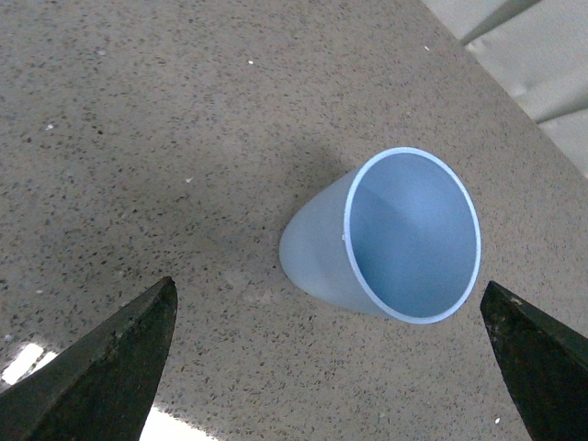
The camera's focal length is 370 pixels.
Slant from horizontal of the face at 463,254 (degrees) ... 81
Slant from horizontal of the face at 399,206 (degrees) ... 84
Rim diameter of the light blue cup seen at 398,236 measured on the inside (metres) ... 0.073
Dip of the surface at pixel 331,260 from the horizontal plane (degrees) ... 83
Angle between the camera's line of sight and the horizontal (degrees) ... 62
